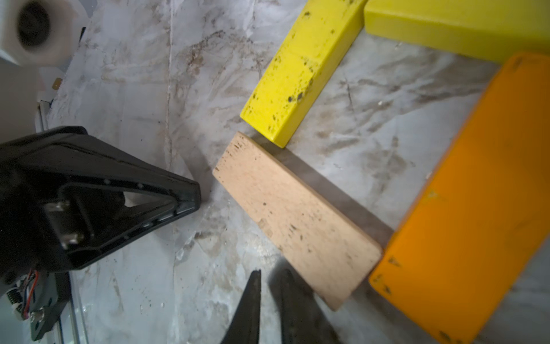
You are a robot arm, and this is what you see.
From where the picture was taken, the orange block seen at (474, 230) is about 0.059 metres away.
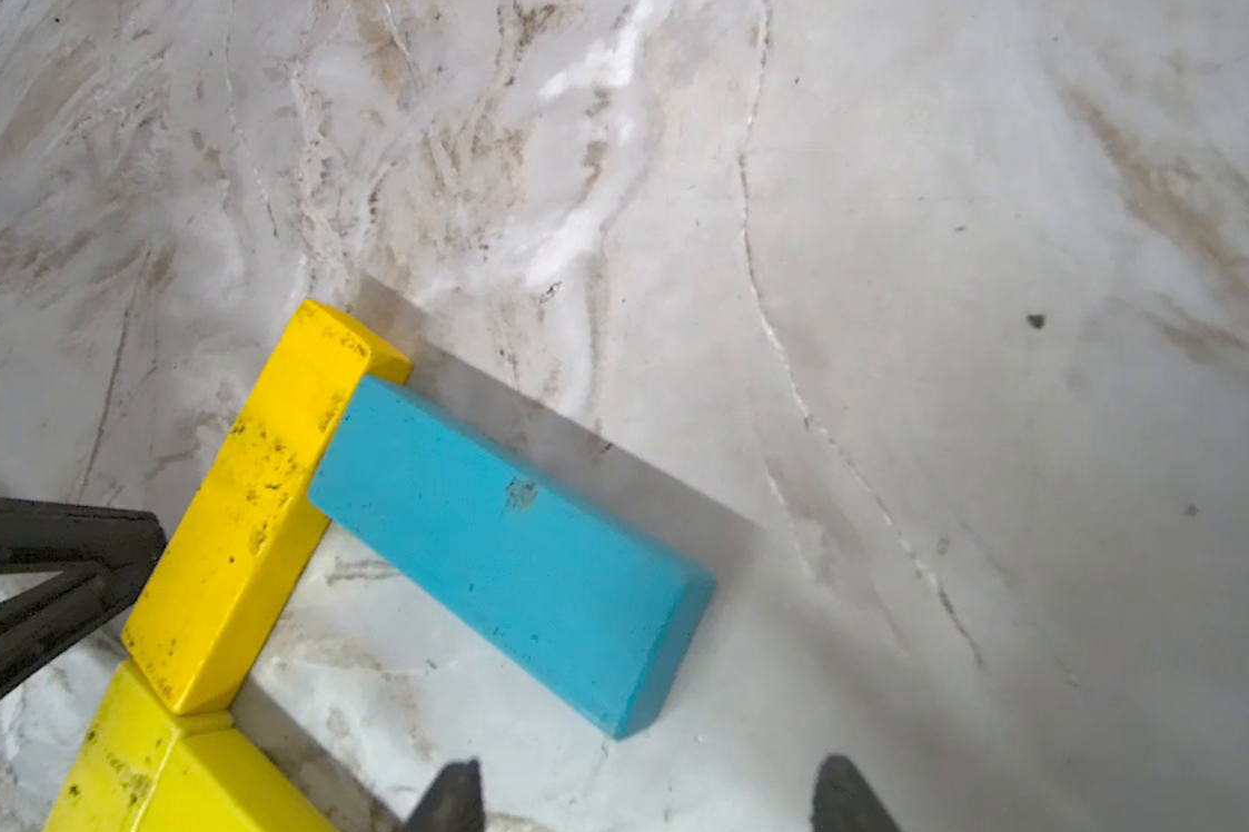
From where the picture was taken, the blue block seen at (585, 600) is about 0.133 metres away.
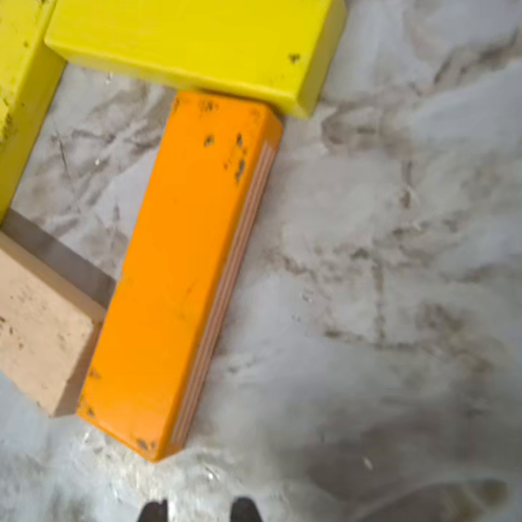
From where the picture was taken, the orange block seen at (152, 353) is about 0.126 metres away.
